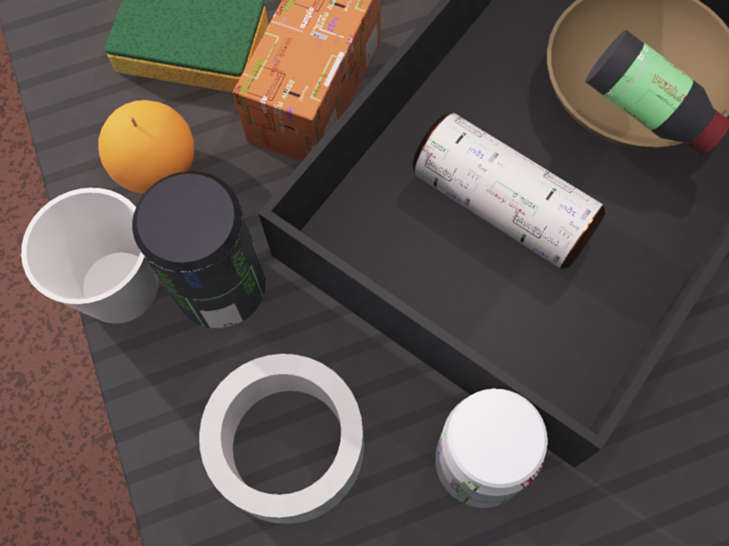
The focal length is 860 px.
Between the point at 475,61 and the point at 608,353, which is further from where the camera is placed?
the point at 475,61

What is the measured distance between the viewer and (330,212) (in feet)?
2.115

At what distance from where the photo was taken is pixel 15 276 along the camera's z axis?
161.6 centimetres

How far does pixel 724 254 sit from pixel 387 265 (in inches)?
8.93

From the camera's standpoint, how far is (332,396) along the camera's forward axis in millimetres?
549

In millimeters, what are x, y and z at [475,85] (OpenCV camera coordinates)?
(87, -148, 682)

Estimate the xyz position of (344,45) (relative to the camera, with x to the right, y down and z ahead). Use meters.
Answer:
(-0.014, -0.163, 0.616)

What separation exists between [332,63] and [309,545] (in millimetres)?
330

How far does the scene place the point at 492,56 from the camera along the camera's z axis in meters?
0.691

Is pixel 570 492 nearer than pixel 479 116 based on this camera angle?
Yes

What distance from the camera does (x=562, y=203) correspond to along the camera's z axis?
23.04 inches

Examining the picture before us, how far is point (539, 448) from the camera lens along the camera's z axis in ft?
1.605

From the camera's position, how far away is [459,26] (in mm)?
678

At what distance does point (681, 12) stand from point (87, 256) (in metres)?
0.488

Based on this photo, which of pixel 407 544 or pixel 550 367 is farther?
pixel 550 367

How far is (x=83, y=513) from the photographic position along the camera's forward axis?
4.790 ft

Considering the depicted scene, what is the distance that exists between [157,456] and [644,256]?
1.222ft
